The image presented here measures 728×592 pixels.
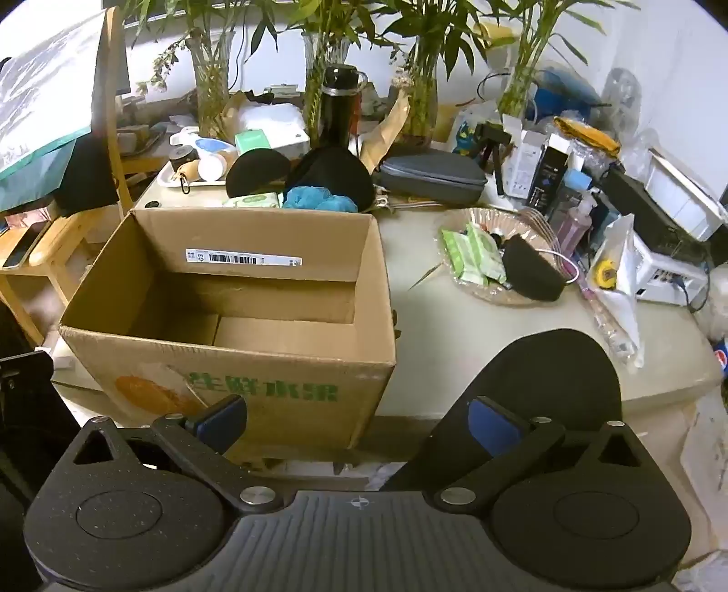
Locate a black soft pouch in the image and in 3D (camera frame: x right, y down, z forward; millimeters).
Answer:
(533,271), at (270, -69, 481)

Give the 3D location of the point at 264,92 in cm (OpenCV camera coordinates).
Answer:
(-31.9, -75.0, 93.2)

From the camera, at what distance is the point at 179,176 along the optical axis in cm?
56.7

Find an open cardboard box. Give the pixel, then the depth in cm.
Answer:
(237, 292), 38.1 cm

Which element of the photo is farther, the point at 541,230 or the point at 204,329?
the point at 541,230

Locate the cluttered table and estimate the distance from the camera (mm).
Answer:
[455, 346], 442 mm

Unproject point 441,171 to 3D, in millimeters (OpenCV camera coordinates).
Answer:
(150, -267, 581)

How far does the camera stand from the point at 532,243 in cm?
56.9

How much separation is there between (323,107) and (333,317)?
1.306ft

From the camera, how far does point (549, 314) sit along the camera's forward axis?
496mm

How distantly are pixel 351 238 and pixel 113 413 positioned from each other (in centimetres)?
37.4

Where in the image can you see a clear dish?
[492, 296]

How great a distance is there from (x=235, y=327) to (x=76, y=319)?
0.693 ft

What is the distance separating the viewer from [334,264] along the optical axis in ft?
1.147

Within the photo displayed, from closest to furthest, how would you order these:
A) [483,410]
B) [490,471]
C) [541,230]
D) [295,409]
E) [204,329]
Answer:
[490,471] < [483,410] < [295,409] < [204,329] < [541,230]

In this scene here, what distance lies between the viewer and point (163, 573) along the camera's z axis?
0.032 meters

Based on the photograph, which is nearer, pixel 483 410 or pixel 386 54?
pixel 483 410

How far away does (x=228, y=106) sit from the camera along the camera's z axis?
64.0 centimetres

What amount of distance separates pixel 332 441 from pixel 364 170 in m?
0.437

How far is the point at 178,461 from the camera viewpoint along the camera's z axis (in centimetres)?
6.5

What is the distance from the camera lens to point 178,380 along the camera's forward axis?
0.743ft
